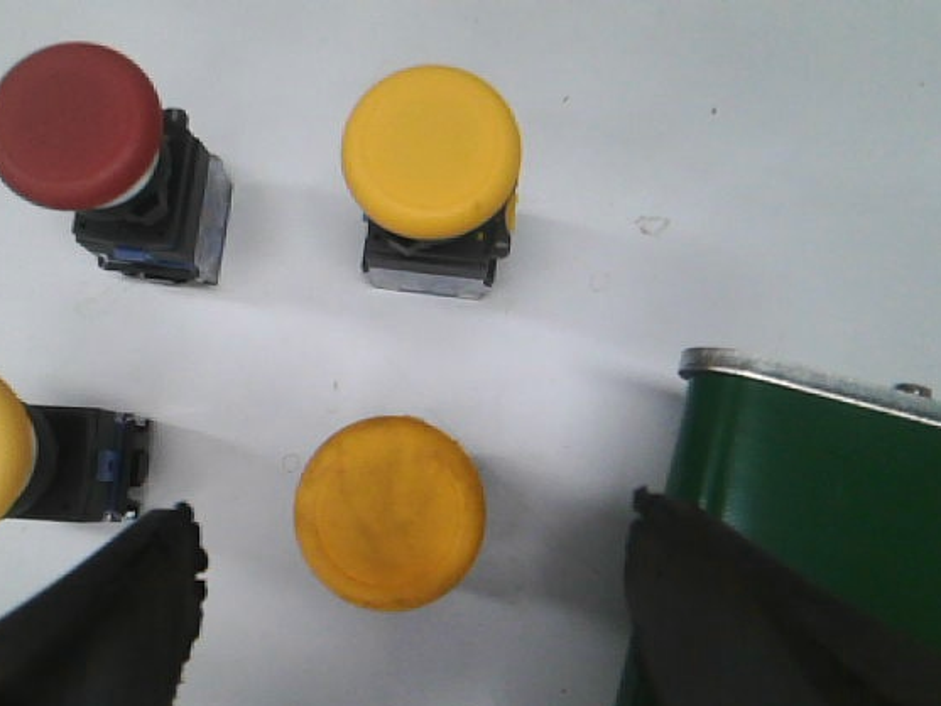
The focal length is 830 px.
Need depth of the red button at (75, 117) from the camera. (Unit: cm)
roughly 17.9 cm
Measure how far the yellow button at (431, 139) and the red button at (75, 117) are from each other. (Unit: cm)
roughly 7.6 cm
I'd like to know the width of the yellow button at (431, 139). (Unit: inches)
roughly 1.5 in
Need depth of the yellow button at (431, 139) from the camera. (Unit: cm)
roughly 17.5 cm
